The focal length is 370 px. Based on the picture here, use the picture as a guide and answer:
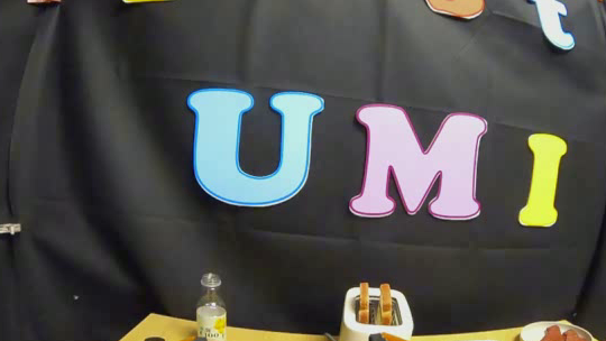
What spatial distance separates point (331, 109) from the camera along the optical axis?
85.0 cm

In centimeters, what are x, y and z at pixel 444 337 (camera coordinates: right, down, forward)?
(35.7, 46.7, 75.3)

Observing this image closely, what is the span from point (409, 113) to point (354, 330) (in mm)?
579

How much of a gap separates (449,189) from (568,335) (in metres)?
0.553

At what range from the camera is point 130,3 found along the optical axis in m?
0.841

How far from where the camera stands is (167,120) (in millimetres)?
835

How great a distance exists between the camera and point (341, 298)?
826 mm

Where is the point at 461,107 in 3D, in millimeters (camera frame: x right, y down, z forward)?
(404, -184, 836)

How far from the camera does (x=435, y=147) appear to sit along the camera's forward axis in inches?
33.11

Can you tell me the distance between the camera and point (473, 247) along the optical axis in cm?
83.1

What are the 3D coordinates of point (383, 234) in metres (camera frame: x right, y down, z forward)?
(0.194, 0.176, 0.835)

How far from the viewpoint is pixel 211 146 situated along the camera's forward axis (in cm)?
83.4

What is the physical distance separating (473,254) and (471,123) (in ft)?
1.246

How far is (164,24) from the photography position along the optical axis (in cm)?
84.2

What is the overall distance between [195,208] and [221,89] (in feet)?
1.098

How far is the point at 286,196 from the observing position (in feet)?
2.742

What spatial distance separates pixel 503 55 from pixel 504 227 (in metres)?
0.535

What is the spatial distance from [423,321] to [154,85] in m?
0.983
